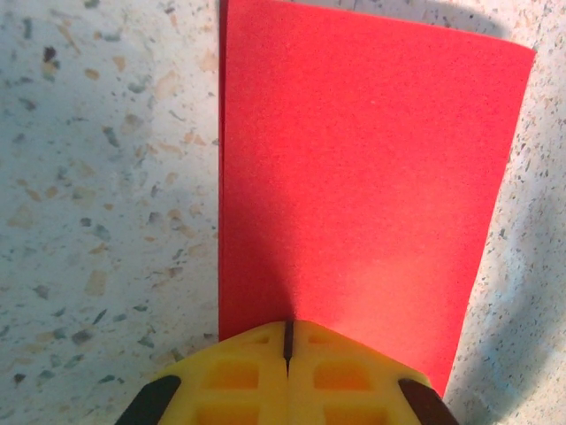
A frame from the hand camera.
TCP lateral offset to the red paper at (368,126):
0.019m right
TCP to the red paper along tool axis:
0.017m
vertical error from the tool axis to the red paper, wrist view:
0.053m up
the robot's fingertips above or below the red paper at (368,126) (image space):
below
